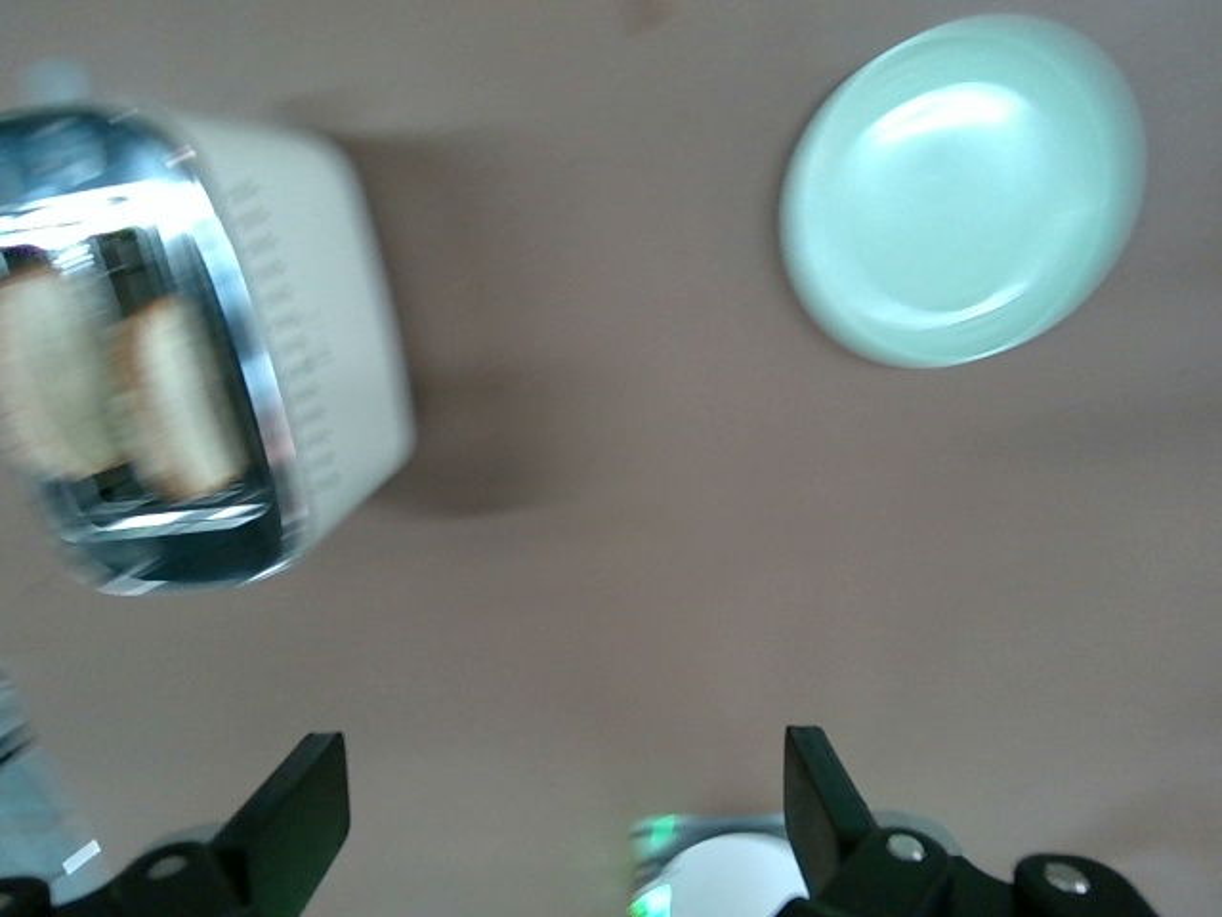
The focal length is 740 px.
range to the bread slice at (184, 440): 0.356 metres
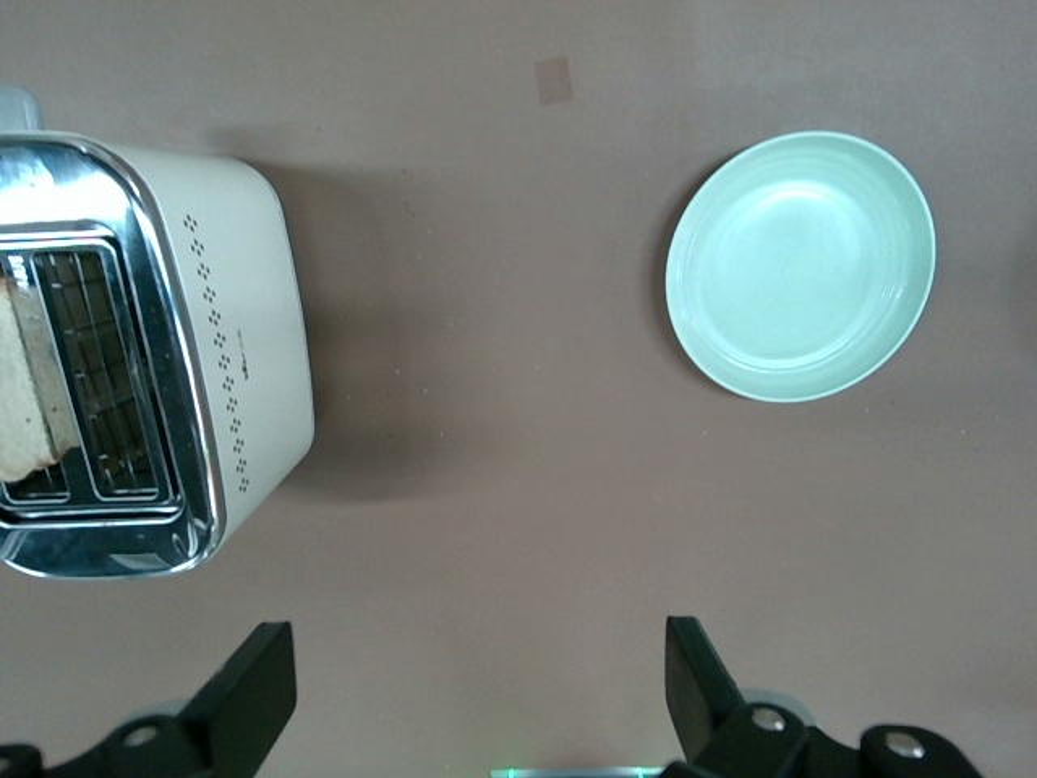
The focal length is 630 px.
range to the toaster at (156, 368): 0.330 metres
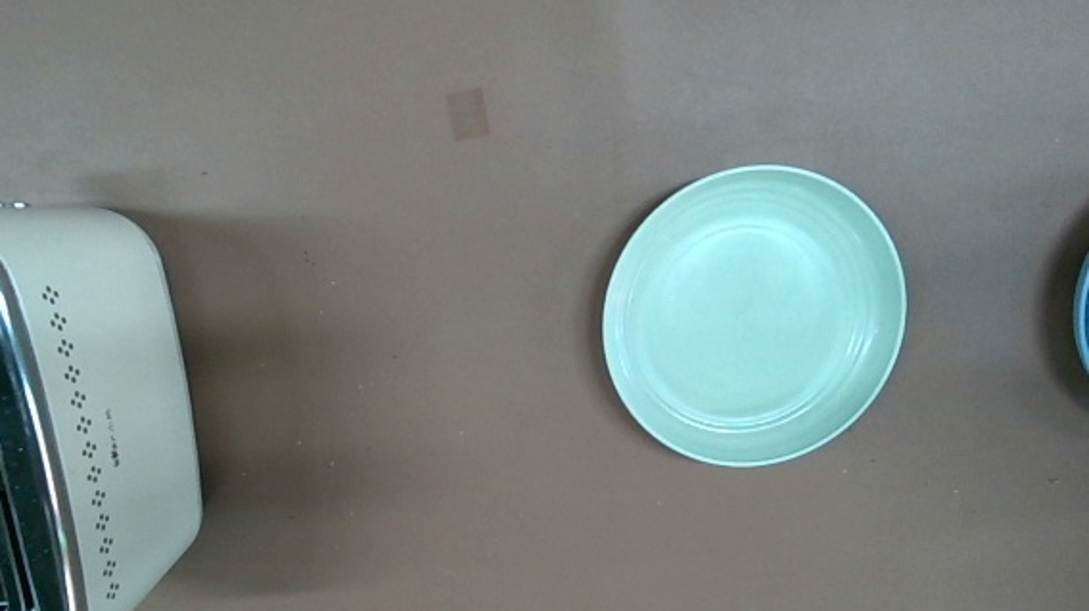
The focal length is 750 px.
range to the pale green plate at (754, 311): 0.498 metres
